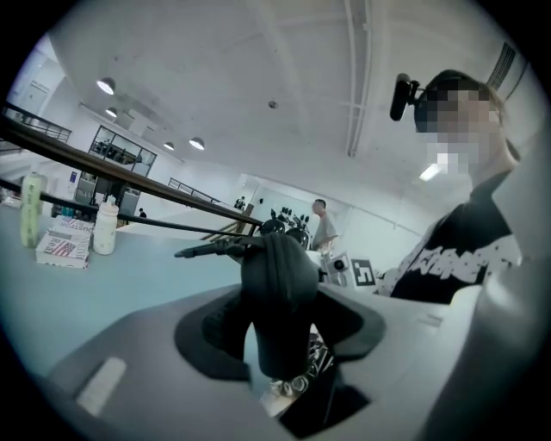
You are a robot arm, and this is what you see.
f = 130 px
Prompt: Depth of pixel (x=239, y=103) from the viewer?
Response: 2.65m

Prompt: Measure how far pixel (x=228, y=139) and pixel (x=239, y=103) are from each other.
Response: 1.88m

Prompt: Give me the depth of pixel (x=375, y=201).
Response: 2.73m

Prompt: How far does the camera sit from pixel (x=211, y=261)?
Response: 0.67m

